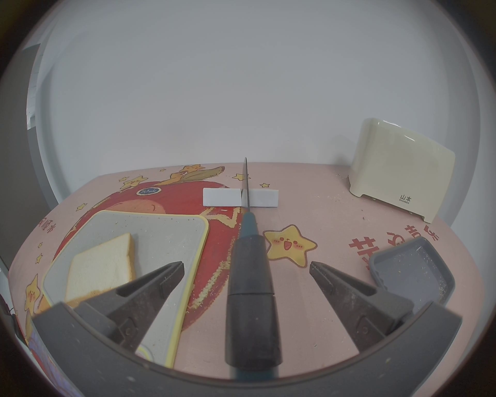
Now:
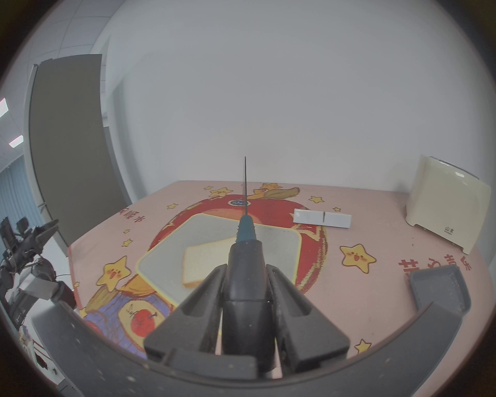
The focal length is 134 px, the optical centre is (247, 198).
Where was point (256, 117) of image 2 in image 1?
[172, 89]
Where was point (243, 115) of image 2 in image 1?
[159, 88]
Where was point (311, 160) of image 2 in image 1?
[237, 134]
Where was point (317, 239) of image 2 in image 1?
[232, 225]
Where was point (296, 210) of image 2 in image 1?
[206, 189]
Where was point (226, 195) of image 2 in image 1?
[139, 184]
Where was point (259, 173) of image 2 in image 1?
[179, 154]
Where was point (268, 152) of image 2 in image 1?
[187, 128]
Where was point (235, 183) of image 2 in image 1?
[154, 169]
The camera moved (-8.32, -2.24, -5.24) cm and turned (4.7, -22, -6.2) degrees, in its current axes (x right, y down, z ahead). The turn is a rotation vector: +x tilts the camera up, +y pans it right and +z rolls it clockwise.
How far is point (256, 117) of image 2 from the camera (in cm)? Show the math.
Same point in image 1: (172, 89)
Lens distortion: too large to triangulate
Estimated depth ≈ 40.8 cm
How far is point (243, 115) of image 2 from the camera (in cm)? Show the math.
Same point in image 1: (159, 88)
Lens distortion: too large to triangulate
Estimated depth ≈ 41.8 cm
